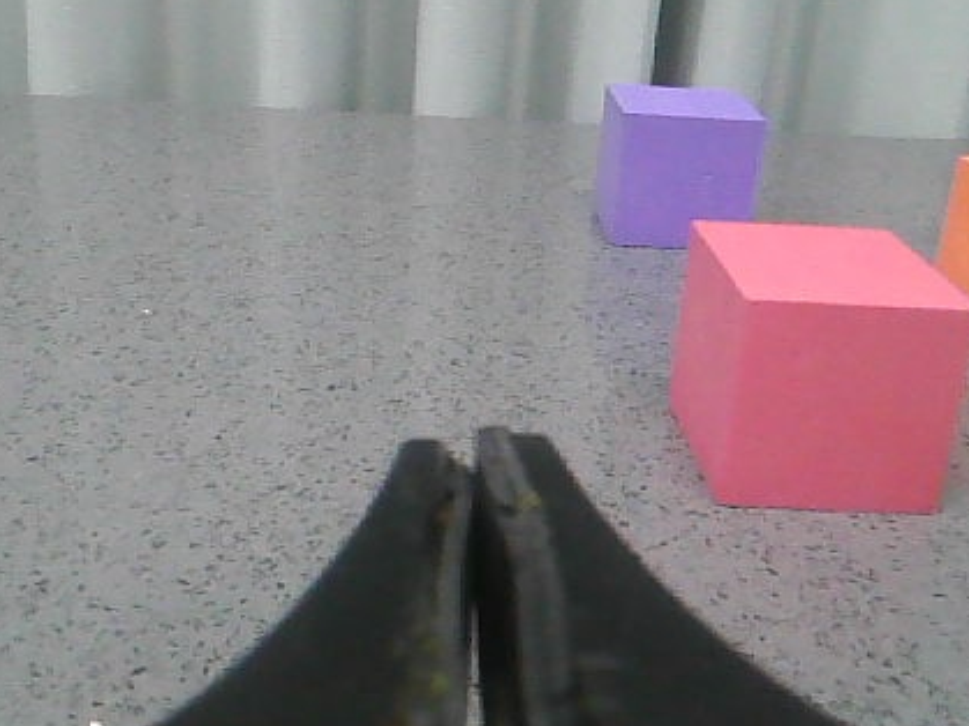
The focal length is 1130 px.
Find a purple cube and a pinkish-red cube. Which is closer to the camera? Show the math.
Purple cube: pixel (681, 149), depth ~ 48.1 cm
Pinkish-red cube: pixel (824, 341), depth ~ 28.8 cm
Depths: 28.8 < 48.1
Answer: pinkish-red cube
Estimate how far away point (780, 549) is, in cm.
28.7
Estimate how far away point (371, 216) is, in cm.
51.4
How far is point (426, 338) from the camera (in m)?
0.392
